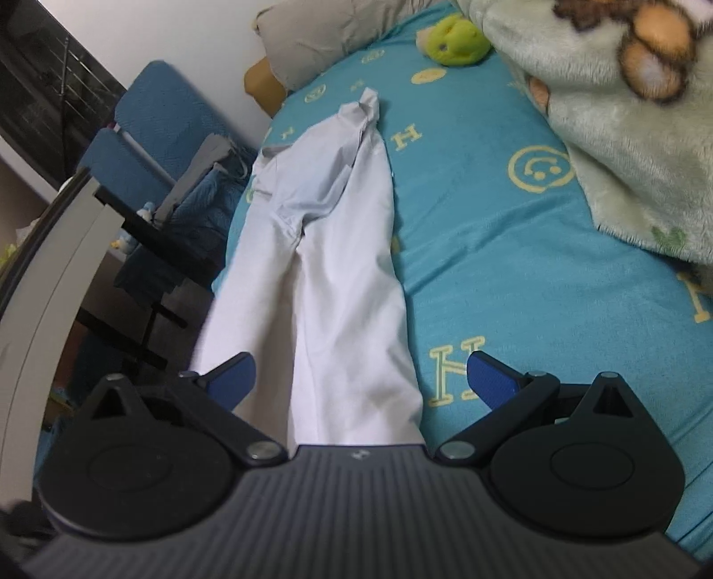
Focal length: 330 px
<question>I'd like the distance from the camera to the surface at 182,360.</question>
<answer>1298 mm</answer>
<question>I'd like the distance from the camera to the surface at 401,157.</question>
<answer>405 mm</answer>
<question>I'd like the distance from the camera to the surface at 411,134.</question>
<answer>428 mm</answer>
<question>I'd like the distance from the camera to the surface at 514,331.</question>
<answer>209 mm</answer>
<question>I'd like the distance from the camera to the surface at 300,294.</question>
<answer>346 mm</answer>
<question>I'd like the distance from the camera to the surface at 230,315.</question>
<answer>378 mm</answer>
